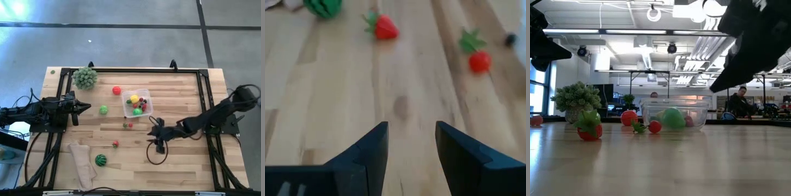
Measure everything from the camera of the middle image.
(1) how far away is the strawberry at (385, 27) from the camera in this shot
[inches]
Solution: Close to 10 in.
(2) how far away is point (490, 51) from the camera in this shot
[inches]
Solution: Close to 9 in.
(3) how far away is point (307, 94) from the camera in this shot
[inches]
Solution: Close to 9 in.
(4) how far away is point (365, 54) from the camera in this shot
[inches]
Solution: Close to 10 in.
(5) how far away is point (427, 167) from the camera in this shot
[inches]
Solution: Close to 7 in.
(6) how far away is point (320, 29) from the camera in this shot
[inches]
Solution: Close to 11 in.
